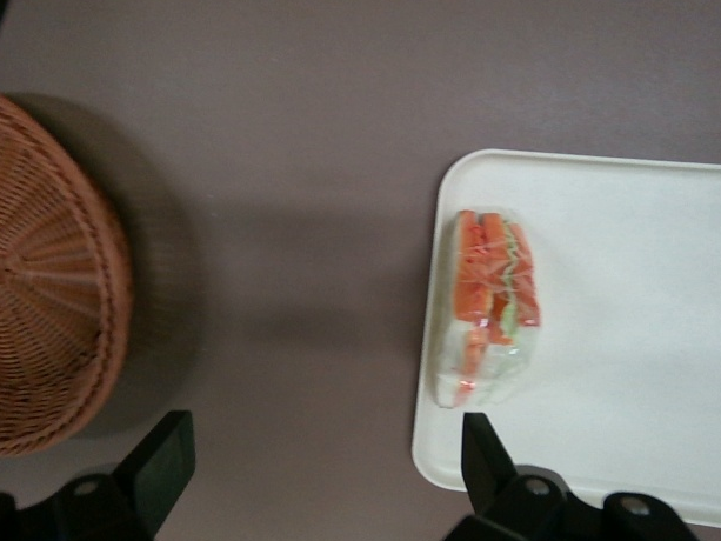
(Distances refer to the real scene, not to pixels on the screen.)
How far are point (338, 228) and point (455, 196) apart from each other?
8.9cm

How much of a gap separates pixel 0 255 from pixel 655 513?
1.494 ft

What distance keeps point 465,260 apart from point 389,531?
262 millimetres

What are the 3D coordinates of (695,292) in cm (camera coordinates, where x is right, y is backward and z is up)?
(23.6, -31.6, -1.5)

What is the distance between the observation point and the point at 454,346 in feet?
0.932

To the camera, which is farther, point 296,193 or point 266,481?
point 266,481

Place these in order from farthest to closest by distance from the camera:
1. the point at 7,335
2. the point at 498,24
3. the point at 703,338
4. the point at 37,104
the point at 7,335 → the point at 37,104 → the point at 703,338 → the point at 498,24

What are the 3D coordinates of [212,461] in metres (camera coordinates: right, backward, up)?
(-0.132, -0.404, -0.170)

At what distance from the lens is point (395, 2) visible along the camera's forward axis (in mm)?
305

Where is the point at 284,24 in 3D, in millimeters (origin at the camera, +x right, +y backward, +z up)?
(-53, -317, 172)

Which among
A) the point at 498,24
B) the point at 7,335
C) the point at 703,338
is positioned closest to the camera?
the point at 498,24

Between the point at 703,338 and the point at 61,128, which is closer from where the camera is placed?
the point at 703,338

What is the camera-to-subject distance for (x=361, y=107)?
0.322 metres

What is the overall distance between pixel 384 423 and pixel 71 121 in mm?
343

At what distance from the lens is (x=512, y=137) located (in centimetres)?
31.3

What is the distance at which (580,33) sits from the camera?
0.294 m

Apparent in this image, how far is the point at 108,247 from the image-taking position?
307mm

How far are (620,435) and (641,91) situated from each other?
0.250 meters

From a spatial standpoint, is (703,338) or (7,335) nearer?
(703,338)

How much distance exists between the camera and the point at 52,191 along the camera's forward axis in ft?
1.147

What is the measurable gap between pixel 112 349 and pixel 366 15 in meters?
0.293

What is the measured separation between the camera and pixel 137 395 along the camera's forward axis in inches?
15.69

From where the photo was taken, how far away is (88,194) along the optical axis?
0.303 m
